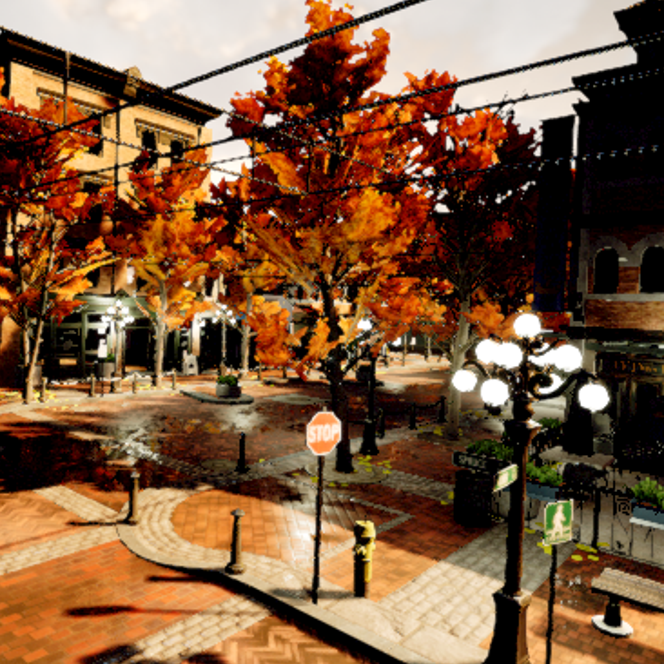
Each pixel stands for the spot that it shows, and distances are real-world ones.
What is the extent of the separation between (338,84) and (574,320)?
27.7ft

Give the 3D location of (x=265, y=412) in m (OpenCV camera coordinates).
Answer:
(-2.53, 2.91, 20.88)

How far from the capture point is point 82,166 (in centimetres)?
2434

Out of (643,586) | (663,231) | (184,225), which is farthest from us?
(184,225)

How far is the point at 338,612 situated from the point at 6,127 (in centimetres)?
1840

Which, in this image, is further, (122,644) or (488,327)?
(488,327)

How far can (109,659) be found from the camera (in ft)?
19.4

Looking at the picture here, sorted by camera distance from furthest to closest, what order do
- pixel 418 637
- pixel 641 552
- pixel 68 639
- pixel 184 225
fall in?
pixel 184 225 > pixel 641 552 > pixel 418 637 > pixel 68 639

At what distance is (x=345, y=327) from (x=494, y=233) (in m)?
4.96

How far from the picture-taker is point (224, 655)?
20.5ft

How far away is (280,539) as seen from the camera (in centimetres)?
926

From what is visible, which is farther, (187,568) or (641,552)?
(641,552)

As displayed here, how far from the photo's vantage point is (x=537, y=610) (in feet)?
26.0

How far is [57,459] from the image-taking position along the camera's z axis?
42.3 ft

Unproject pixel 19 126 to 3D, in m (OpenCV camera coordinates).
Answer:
(-10.50, -6.91, 17.91)

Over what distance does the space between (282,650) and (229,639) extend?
62cm

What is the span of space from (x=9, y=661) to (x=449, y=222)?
67.4ft

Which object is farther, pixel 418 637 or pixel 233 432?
pixel 233 432

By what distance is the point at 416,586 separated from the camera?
8.12 metres

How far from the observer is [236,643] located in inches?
257

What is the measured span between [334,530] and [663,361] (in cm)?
981

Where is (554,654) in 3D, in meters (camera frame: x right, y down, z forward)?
(2.37, 3.55, 6.94)

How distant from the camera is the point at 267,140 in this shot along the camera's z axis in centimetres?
1288
